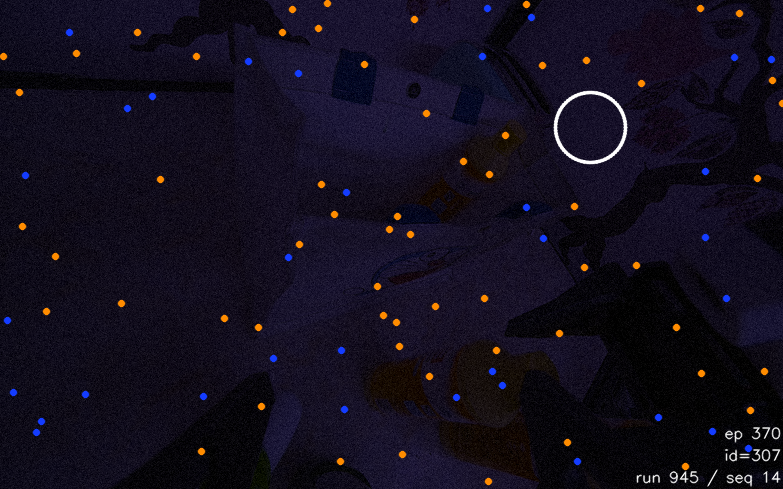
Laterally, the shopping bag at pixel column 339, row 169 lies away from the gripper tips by 2.5 inches to the left.
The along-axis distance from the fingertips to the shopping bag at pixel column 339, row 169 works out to 10.1 inches.
